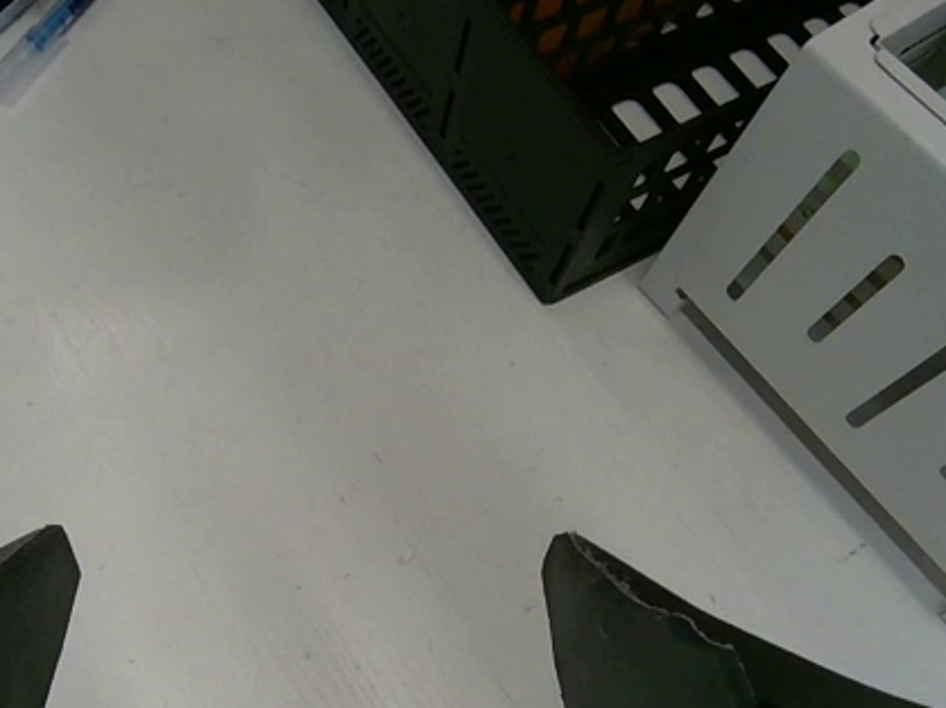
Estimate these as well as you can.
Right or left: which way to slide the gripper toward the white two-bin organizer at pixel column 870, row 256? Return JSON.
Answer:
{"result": "right"}
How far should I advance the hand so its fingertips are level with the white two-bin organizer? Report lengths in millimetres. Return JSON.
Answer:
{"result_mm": 138}
